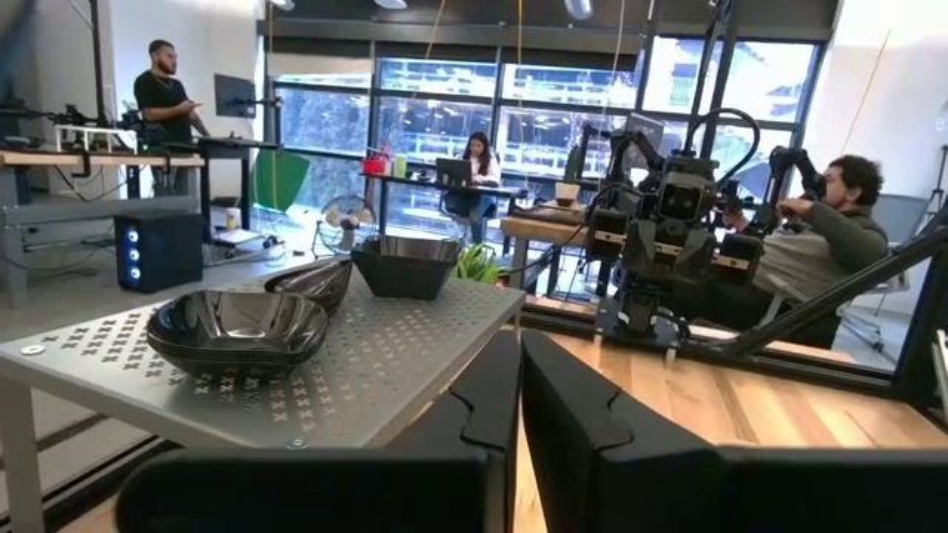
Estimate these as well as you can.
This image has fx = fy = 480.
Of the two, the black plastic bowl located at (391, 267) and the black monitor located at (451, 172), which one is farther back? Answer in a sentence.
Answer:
The black monitor lies farther out.
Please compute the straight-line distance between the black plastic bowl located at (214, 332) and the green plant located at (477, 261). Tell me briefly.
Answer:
Approximately 0.331 m.
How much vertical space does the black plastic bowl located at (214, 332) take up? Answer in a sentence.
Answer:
Its top is 0.029 m up.
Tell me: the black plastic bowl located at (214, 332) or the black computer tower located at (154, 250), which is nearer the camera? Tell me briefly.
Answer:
Looks like the black plastic bowl.
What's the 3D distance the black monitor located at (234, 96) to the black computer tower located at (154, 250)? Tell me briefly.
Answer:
roughly 1.505 m
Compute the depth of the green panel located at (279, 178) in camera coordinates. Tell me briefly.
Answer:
Looks like 4.536 m.
